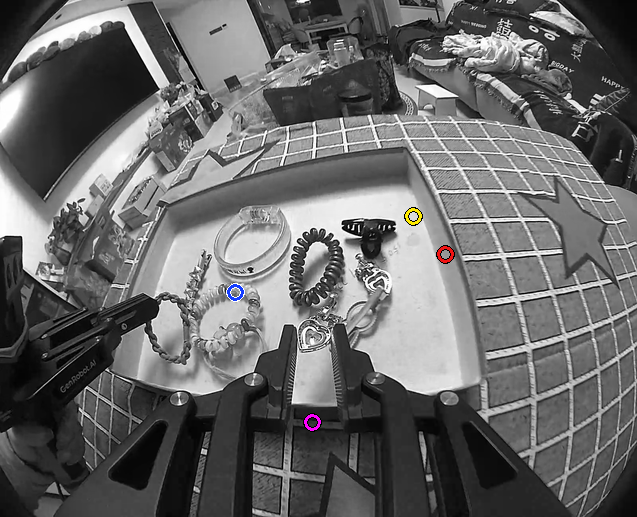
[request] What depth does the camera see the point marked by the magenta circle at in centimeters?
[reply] 13.6
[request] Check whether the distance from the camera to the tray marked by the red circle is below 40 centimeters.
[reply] Yes.
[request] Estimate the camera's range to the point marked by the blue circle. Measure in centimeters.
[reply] 19.5
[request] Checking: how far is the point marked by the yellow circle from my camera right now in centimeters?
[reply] 19.7
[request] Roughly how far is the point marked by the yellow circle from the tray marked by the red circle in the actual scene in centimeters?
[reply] 5.7
